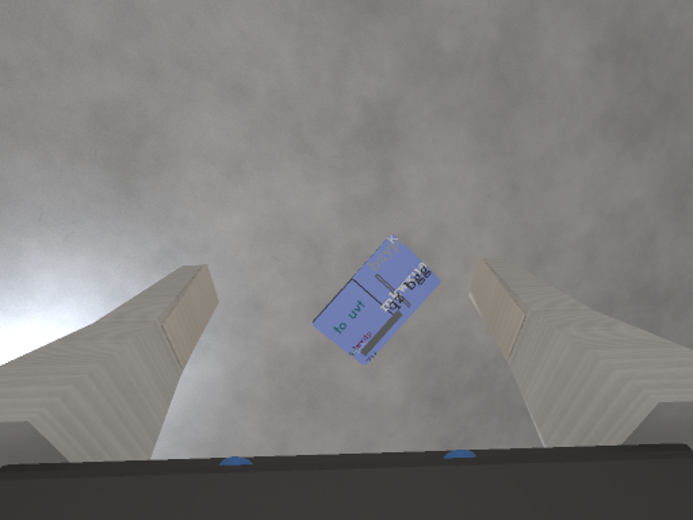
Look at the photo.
1. Please compute the straight-line distance between pixel [20, 270] and the card at [376, 301]. I need it in inches. Reply in plain English.
Looks like 8.5 inches.
2. Quick one: depth of pixel [669, 31], in inches? Reply in plain English.
That's 8.7 inches.
3. Is the gap between the camera and the card at [376, 301] smaller than 10 inches?
yep
4. is pixel [221, 48] nearer to camera compared to pixel [458, 106]
yep
5. Estimate depth: pixel [456, 202]. I need it in inches. Reply in plain English.
Its depth is about 8.3 inches.
6. Find the distance between pixel [275, 325] and the camera. I need it in inches. Reply in plain English.
About 8.0 inches.
7. How far from pixel [456, 202] is pixel [669, 31], in inches? Reply in plain English.
roughly 8.2 inches
